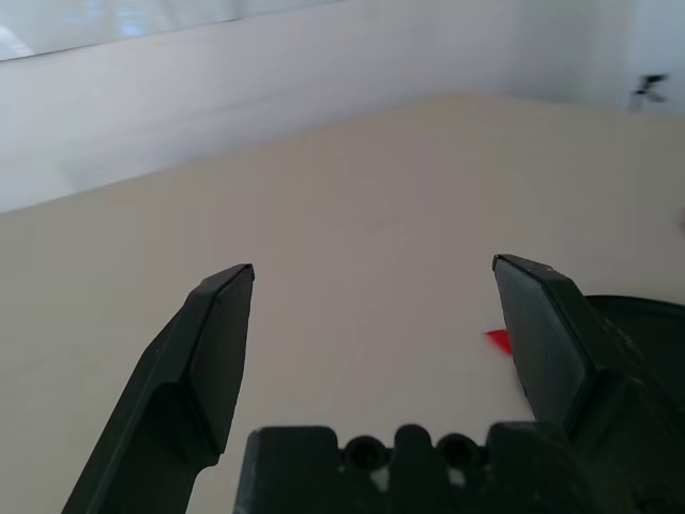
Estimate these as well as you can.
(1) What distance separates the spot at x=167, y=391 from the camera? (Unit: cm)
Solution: About 7.5cm
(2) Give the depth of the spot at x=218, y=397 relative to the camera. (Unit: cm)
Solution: About 9.0cm
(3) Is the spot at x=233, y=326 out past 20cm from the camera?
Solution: No
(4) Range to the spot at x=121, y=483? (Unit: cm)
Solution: About 6.3cm
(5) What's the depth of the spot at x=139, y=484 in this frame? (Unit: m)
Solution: About 0.067m
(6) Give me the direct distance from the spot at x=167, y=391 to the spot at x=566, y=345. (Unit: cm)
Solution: About 7.5cm
